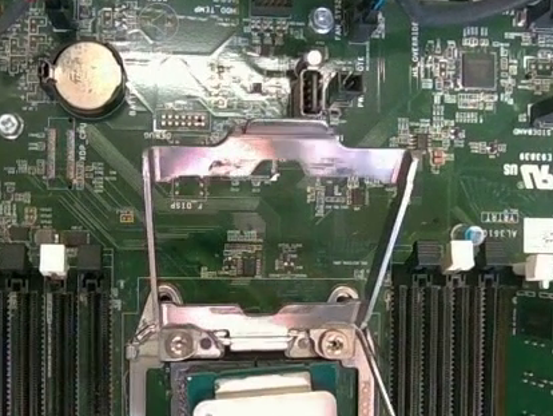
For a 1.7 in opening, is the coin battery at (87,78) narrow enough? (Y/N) Y
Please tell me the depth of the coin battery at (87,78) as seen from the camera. 0.155 m
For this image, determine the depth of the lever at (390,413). 0.166 m
